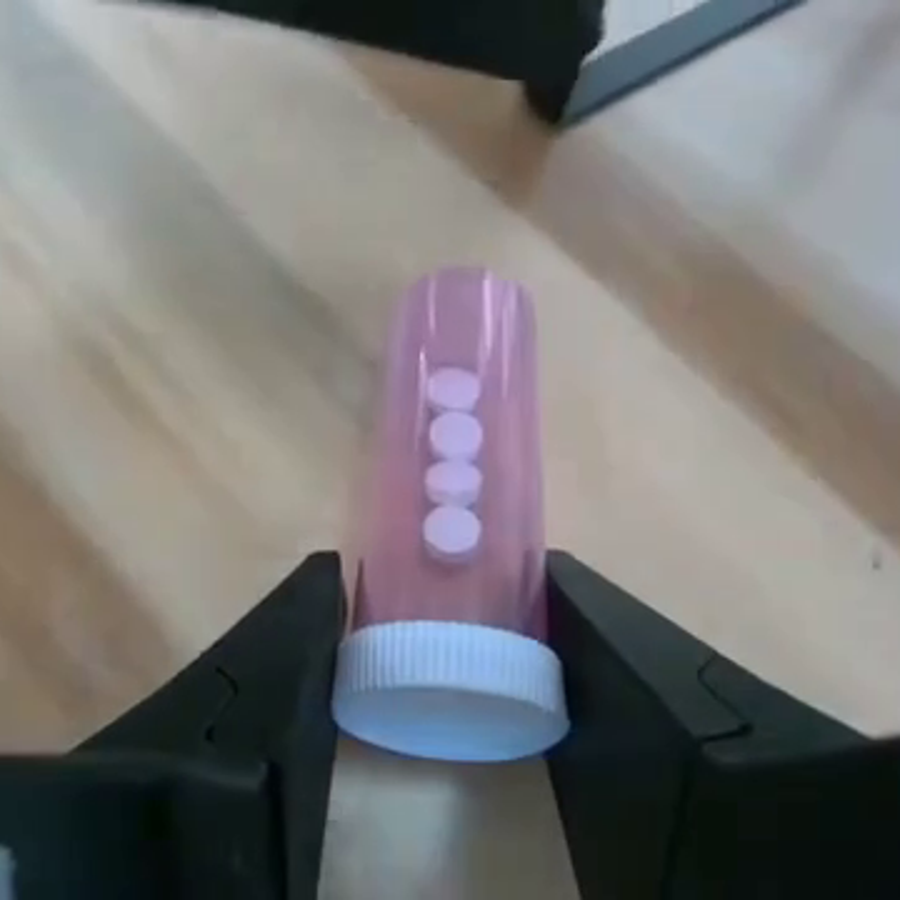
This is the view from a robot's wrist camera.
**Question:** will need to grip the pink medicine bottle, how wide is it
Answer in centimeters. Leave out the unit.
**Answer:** 2.3

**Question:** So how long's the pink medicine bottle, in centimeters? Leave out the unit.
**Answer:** 6.4

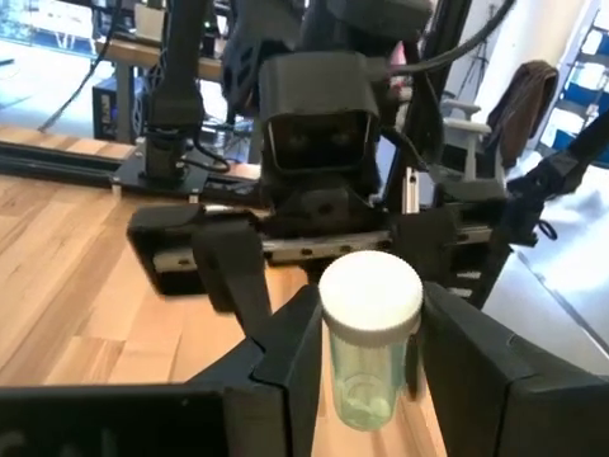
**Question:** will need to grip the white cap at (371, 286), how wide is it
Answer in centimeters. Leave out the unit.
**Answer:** 2.4

